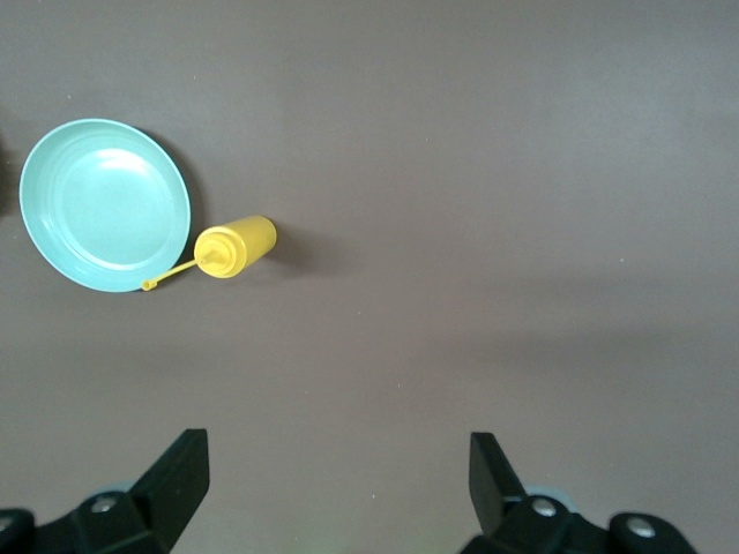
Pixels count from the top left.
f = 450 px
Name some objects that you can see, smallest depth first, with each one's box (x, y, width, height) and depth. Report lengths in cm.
yellow squeeze bottle: [142, 216, 135, 75]; 39.1 cm
turquoise plate: [20, 119, 171, 173]; 53.0 cm

